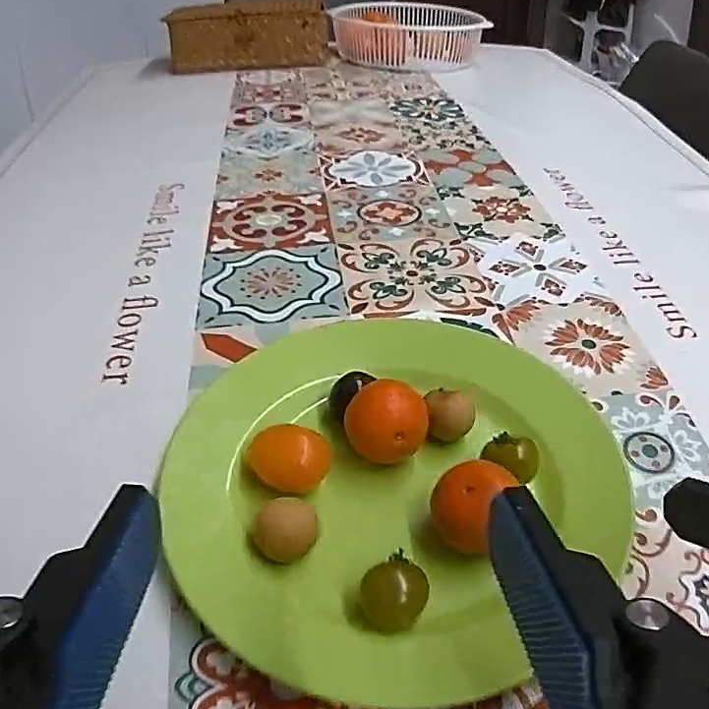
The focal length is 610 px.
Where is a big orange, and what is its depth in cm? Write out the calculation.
Position in the image: (289, 459)
Edges: (252, 439), (324, 475)
Size in pixels = √((324 - 252)² + (475 - 439)²) = 80 px
Physical size ≈ 3.7 cm
Depth = focal length × physical size / size in pixels = 610 × 3.7 / 80 = 28.2 cm
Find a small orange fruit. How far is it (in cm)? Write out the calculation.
Position in the image: (387, 415)
Edges: (348, 440), (424, 402)
Size in pixels = √((424 - 348)² + (440 - 402)²) = 85 px
Physical size ≈ 3.9 cm
Depth = focal length × physical size / size in pixels = 610 × 3.9 / 85 = 28.0 cm
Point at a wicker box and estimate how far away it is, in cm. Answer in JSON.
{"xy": [251, 32], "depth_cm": 85.4}
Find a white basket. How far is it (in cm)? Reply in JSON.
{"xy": [426, 37], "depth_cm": 81.5}
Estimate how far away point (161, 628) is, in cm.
23.0
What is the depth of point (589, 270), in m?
0.430
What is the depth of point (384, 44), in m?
0.832
